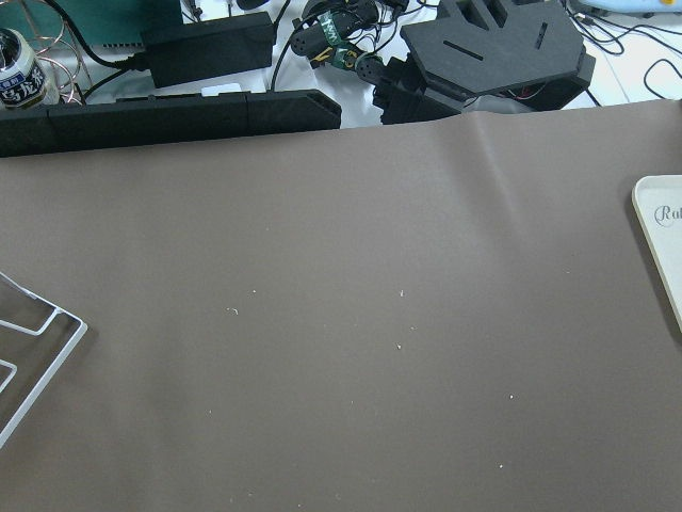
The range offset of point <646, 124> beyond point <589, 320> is 5 inches.
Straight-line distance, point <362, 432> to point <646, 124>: 21 inches.
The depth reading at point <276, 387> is 17 inches.
